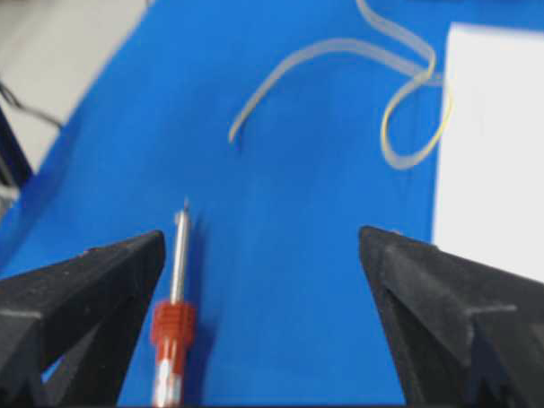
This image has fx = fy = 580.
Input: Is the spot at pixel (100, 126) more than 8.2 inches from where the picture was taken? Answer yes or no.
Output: yes
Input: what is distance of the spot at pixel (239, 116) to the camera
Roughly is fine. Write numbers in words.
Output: nineteen inches
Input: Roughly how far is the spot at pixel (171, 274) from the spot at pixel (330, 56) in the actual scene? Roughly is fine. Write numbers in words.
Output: ten inches
